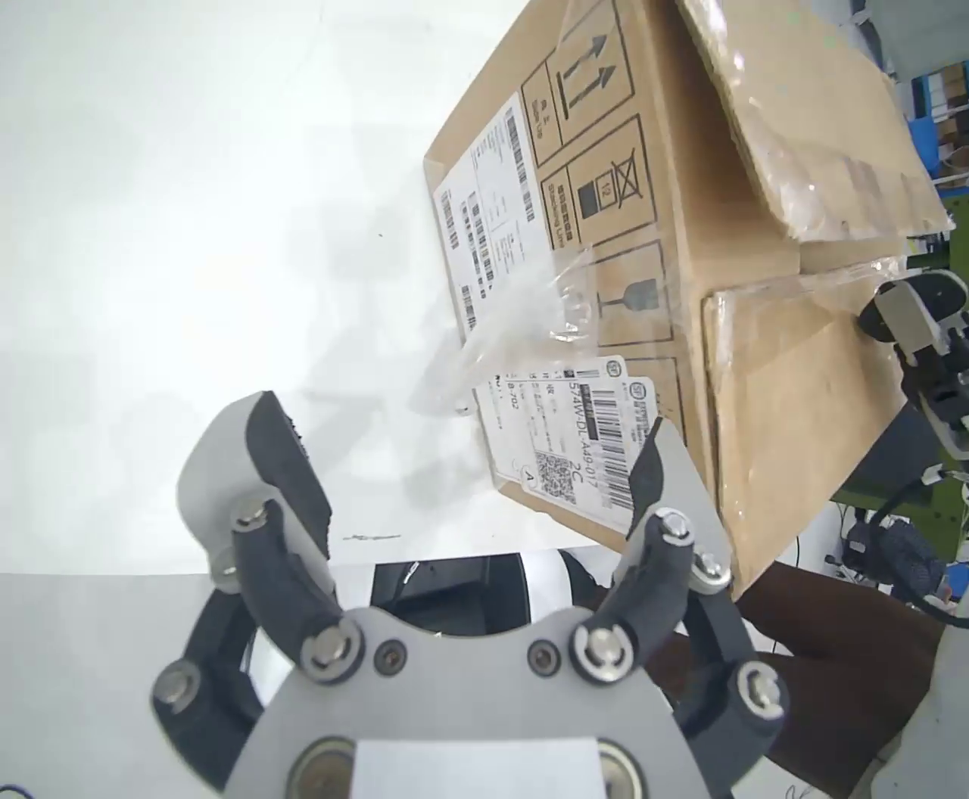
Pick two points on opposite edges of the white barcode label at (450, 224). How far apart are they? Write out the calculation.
Physical size ≈ 3.4 cm
Endpoints: (444, 192), (455, 249)
Apparent size = √((455 - 444)² + (249 - 192)²) = 58 px
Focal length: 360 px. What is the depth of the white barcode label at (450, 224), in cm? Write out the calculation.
Depth = focal length × physical size / apparent size = 360 × 3.4 / 58 = 21.1 cm
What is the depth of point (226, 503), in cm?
8.0
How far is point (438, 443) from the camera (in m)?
0.25
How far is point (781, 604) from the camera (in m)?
0.74
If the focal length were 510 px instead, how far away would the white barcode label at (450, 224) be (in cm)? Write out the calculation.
Depth = focal length × physical size / apparent size = 510 × 3.4 / 58 = 29.9 cm
